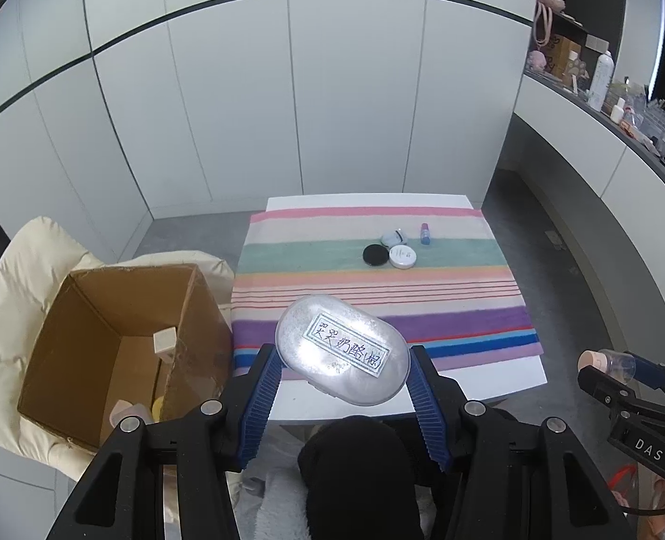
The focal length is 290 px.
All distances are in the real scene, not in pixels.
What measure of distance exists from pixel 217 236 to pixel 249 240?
0.773 meters

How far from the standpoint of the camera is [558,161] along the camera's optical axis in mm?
1258

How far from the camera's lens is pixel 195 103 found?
0.950 m

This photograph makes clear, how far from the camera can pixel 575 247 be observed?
1.180 m

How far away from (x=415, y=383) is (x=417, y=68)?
1122 millimetres

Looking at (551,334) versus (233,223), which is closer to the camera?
(551,334)

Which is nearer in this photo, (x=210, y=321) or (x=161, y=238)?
(x=210, y=321)

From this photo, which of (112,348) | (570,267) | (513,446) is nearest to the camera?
(513,446)

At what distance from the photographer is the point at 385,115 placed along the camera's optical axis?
1017 millimetres

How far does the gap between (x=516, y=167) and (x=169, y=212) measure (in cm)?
227.9

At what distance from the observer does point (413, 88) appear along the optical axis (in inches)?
36.02

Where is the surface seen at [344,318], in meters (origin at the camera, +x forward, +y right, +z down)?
(0.119, 0.005, 0.020)

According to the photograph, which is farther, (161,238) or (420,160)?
(161,238)

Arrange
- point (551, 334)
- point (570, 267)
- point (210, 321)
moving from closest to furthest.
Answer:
point (210, 321) < point (551, 334) < point (570, 267)

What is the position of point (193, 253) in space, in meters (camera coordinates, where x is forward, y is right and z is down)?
(0.523, -0.272, -0.033)

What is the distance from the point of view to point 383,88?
0.930 m

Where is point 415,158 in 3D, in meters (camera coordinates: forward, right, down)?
(1.166, 0.359, -0.487)

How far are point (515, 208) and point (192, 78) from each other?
5.779 feet

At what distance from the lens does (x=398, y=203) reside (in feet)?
2.331

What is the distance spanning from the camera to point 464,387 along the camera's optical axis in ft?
1.355

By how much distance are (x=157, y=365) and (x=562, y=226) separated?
6.287 ft

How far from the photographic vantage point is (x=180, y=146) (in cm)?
110.4

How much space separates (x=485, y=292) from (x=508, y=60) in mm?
965
